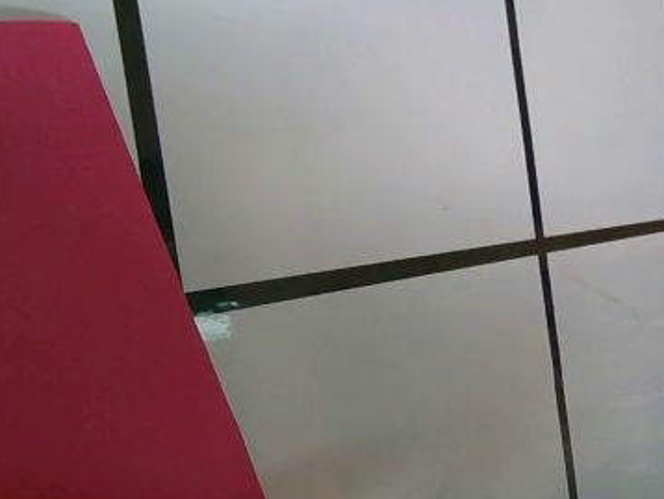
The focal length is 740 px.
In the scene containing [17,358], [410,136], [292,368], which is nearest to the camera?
[17,358]

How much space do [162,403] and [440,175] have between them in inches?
3.05

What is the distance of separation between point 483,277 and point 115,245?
0.278 feet

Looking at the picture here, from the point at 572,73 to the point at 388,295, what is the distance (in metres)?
0.095

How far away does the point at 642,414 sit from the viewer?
20.4cm

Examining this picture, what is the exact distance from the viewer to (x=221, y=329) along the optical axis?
0.119 meters

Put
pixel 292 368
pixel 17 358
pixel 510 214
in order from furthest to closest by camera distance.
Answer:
1. pixel 510 214
2. pixel 292 368
3. pixel 17 358

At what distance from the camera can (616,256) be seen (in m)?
0.203

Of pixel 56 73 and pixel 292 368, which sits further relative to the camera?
pixel 292 368

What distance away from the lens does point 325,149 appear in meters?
0.137

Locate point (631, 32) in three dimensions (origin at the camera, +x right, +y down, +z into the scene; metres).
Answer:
(0.092, -0.067, 0.221)

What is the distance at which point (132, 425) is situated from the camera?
10.6cm

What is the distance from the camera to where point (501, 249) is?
6.63 inches

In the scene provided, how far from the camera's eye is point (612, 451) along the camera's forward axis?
0.192 m

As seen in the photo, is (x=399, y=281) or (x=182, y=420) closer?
(x=182, y=420)

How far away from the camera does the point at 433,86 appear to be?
0.158 meters

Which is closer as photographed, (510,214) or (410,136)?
(410,136)

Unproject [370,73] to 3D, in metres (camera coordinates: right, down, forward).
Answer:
(0.008, -0.034, 0.146)

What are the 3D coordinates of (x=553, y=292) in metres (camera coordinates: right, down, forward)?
(0.056, 0.011, 0.181)

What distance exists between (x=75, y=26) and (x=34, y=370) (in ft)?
0.154

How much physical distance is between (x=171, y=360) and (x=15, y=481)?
26mm

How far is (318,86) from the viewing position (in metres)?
0.137

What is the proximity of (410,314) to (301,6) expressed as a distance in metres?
0.061
